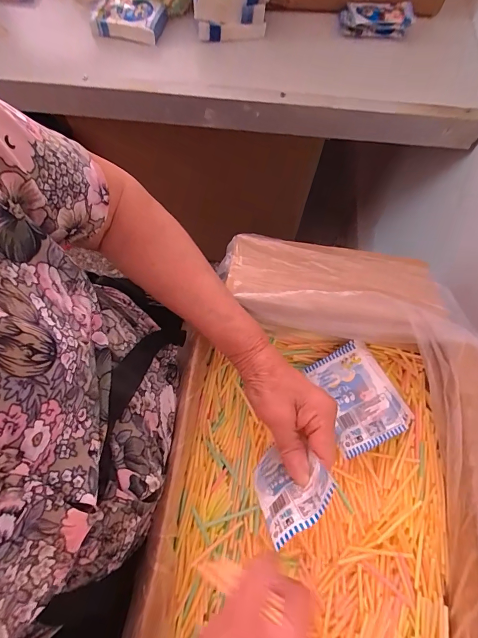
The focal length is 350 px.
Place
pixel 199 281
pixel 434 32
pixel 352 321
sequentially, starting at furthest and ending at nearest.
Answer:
pixel 434 32 > pixel 352 321 > pixel 199 281

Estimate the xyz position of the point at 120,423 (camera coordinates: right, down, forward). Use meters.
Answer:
(-0.098, 0.086, 0.285)

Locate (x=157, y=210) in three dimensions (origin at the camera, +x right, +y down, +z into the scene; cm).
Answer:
(-7.8, -10.4, 33.1)

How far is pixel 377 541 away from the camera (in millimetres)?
350

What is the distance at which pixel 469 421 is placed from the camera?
1.062 ft

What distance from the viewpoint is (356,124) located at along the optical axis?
0.505 m

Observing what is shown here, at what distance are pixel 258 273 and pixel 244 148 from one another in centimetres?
30.9

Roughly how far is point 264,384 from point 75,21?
66.0 cm

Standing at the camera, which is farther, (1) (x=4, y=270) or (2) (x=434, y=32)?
(2) (x=434, y=32)

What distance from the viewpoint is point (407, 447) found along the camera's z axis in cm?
38.0

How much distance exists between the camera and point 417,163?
0.593 metres

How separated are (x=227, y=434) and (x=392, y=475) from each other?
181 mm

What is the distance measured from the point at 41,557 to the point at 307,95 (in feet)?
1.929

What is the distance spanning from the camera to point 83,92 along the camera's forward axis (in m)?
0.514

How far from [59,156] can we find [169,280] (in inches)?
4.99

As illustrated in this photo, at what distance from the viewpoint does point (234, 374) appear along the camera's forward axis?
40.5cm

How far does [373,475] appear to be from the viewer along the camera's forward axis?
37.6 centimetres

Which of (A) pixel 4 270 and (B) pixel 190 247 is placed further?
(B) pixel 190 247

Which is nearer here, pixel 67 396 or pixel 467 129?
pixel 67 396

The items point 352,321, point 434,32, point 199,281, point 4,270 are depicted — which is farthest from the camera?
point 434,32

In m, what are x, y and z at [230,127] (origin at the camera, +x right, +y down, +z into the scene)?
(-0.014, -0.299, 0.544)

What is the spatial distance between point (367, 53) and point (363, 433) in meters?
0.557

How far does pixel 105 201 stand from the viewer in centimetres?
29.7
